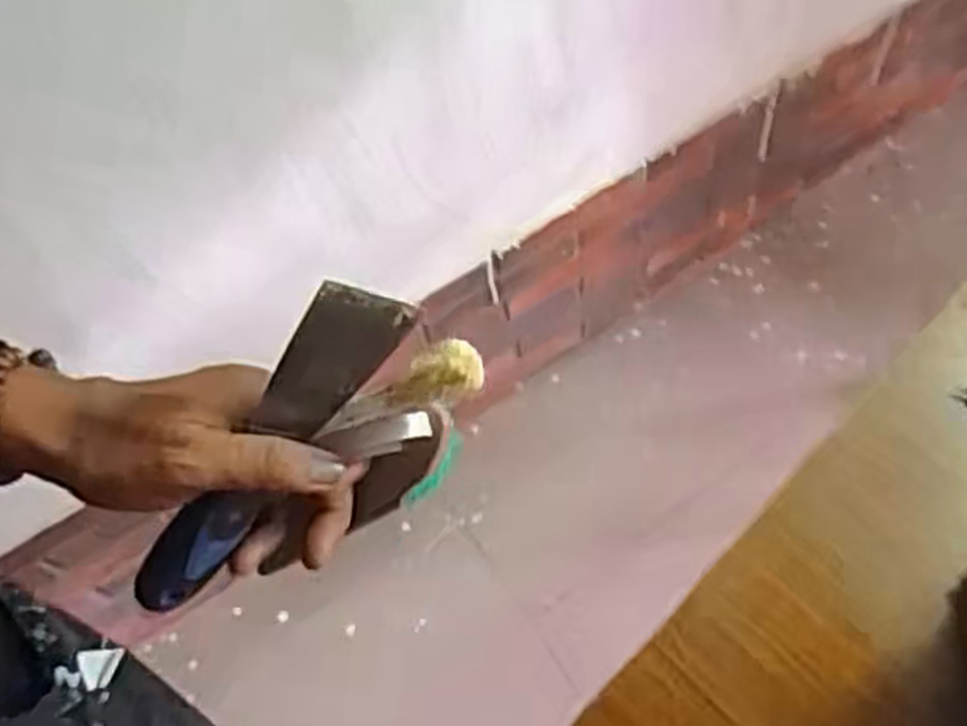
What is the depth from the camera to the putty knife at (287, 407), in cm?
40.3
